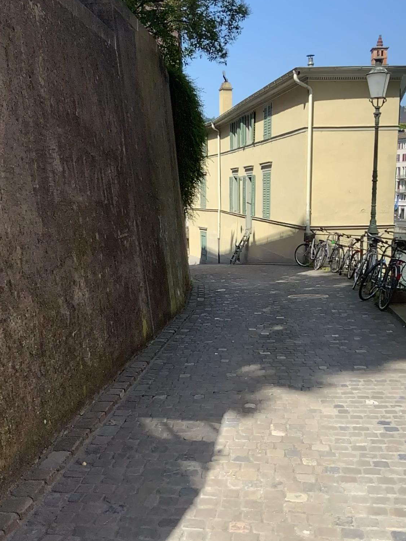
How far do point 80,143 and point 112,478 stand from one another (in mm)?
2554

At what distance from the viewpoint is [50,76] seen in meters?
3.95

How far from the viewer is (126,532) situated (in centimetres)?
251

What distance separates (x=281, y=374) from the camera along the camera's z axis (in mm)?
4891

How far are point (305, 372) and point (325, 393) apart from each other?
64 centimetres

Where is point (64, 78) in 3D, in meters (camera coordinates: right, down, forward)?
(-1.01, -1.39, 4.23)

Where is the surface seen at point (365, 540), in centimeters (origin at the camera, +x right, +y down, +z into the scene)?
(68, 113, 240)

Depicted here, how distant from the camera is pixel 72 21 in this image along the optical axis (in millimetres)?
4633

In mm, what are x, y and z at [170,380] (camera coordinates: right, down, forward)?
(-274, 915, 4815)

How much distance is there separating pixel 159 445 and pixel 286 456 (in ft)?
2.51

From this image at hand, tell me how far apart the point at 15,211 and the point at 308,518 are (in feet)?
7.16

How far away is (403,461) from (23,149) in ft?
9.11

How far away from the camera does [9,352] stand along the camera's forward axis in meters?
2.96

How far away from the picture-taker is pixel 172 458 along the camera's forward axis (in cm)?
326

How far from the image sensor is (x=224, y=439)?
3.50 meters

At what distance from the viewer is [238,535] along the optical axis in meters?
2.46

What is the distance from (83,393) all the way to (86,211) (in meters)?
1.37

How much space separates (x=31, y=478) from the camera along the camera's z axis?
9.86ft
